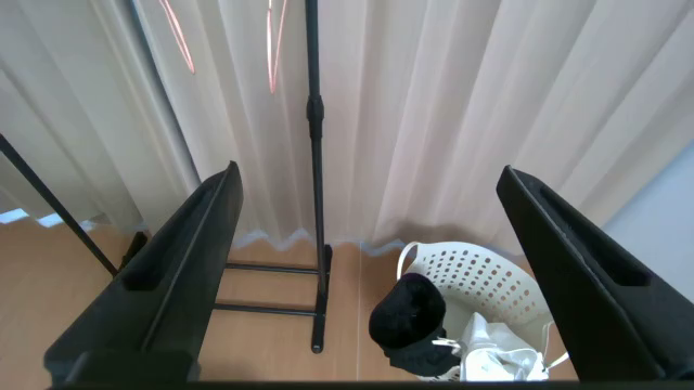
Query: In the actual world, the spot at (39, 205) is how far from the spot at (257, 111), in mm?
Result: 1122 millimeters
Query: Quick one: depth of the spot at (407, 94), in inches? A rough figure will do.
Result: 34 inches
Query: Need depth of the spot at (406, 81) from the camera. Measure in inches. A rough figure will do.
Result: 33 inches
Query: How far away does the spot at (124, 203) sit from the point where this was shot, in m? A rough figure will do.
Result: 1.33 meters
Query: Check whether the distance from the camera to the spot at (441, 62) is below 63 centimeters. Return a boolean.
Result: false
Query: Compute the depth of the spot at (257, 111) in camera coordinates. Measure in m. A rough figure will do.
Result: 0.95 meters
